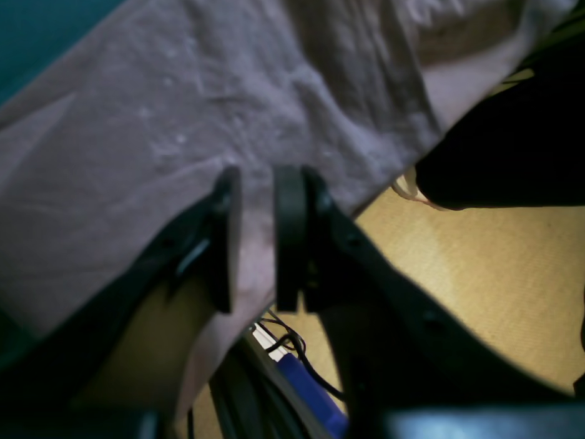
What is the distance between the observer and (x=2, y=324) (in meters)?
0.143

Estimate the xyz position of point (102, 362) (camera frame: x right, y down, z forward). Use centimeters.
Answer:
(-3.1, 2.3, 5.2)

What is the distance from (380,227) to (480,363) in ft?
3.609

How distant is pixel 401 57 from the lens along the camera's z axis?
0.172 meters

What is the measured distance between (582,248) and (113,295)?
6.043ft

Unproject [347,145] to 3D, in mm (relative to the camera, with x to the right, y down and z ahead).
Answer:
(28, -38, 180)

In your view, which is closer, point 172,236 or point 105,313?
point 105,313

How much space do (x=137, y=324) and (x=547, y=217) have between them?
166.4 cm

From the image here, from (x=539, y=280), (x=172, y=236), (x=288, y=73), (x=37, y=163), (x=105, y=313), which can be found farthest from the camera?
(x=539, y=280)

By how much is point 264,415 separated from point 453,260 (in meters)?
1.154

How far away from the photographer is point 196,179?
0.153 meters

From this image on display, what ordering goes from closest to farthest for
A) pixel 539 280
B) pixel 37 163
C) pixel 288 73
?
pixel 37 163 → pixel 288 73 → pixel 539 280

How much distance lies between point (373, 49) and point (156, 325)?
16.2 centimetres

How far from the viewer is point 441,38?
0.631ft

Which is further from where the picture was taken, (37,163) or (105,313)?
(37,163)

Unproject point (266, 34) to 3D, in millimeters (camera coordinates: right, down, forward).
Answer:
(-13, -88, 161)

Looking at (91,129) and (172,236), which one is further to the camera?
(91,129)

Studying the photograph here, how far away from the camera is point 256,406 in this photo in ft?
0.775

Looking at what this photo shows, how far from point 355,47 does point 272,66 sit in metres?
0.043

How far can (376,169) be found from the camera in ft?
0.607

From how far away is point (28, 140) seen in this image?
5.03 inches

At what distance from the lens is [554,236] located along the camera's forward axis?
1392mm

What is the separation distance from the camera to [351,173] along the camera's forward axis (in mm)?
181
